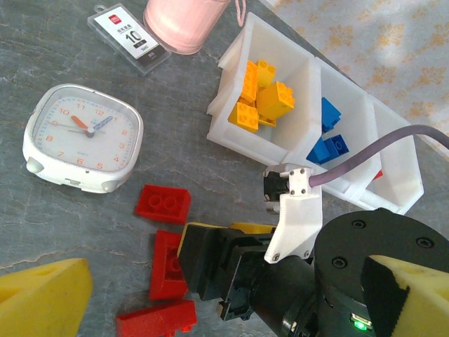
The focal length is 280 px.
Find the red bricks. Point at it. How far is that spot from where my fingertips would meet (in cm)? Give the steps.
Where the fingertips would meet: pixel (224, 271), depth: about 9.4 cm
Red bricks: pixel (162, 203), depth: about 27.8 cm
Ahead = object depth - fingertip depth = 27.8 - 9.4 = 18.4 cm
Right of the fingertips: about -6.0 cm
Down from the fingertips: about 0.0 cm
Distance = sqrt(ahead^2 + right^2 + down^2) = sqrt(18.4^2 + (-6.0)^2 + 0.0^2) = 19.4 cm
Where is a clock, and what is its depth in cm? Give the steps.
Position in the image: (83, 137)
Opposite edges: (68, 185), (96, 90)
Size in the image = sqrt((96 - 68)^2 + (185 - 90)^2) = 99 px
Real size: about 9.4 cm
Distance = focal length * real size / size in the image = 280 * 9.4 / 99 = 26.6 cm
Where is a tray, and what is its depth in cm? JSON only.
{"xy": [224, 119], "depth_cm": 31.8}
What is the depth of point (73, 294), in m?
0.085
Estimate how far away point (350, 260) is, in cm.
12.0
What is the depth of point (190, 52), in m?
0.390
